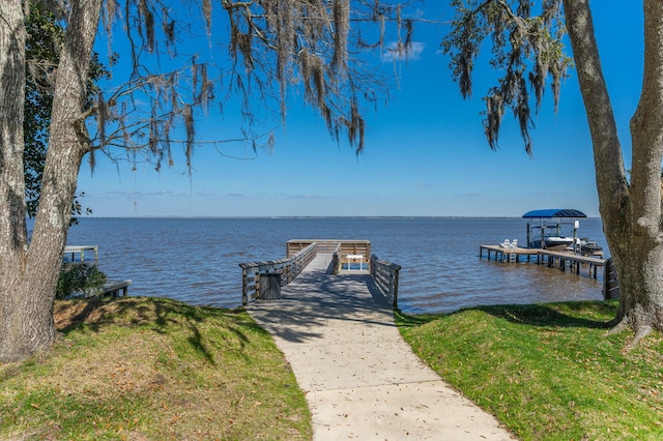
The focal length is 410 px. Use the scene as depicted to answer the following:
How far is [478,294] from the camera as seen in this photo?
18.9 meters

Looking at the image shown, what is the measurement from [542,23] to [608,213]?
4.10 meters

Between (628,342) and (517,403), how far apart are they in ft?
7.94

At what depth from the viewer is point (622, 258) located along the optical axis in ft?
20.1

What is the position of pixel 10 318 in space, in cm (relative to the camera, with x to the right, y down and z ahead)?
(-353, 108, 455)

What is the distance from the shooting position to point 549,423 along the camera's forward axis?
4.02 meters

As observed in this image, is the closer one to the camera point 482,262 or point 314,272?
point 314,272

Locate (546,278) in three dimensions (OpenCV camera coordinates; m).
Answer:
(12.62, 3.44, 24.27)

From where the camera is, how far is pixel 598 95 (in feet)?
19.7

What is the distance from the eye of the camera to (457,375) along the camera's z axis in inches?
217

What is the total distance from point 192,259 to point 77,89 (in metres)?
29.5

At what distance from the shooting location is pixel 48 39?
7.89m

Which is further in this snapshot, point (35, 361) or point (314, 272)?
point (314, 272)

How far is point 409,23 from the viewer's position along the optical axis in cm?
654

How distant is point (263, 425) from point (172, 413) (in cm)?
91

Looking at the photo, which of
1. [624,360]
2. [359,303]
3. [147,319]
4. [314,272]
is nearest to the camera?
[624,360]

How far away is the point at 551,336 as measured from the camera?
6.32m

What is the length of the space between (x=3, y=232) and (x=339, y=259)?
14.6 meters

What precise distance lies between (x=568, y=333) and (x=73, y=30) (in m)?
7.93

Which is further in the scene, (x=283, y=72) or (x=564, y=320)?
(x=564, y=320)

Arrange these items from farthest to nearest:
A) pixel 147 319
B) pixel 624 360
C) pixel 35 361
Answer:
pixel 147 319
pixel 624 360
pixel 35 361

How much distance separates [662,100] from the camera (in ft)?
16.9

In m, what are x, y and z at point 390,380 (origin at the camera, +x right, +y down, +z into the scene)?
(0.78, 2.13, 5.51)
